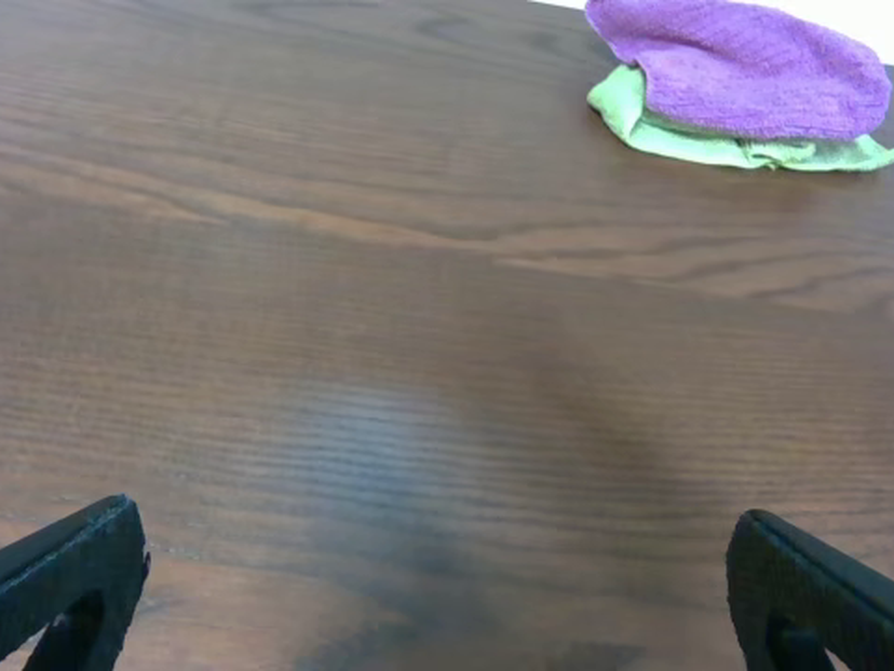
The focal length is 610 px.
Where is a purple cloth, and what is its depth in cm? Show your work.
Pixel: (758, 75)
Opposite edges: (609, 45), (890, 98)
Apparent size = √((890 − 609)² + (98 − 45)²) = 286 px
Physical size ≈ 18.8 cm
Depth = focal length × physical size / apparent size = 610 × 18.8 / 286 = 40.1 cm
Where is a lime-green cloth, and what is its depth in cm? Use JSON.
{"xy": [650, 133], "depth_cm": 40.7}
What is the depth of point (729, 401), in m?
0.28
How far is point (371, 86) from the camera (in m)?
0.41
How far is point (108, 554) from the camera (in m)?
0.08
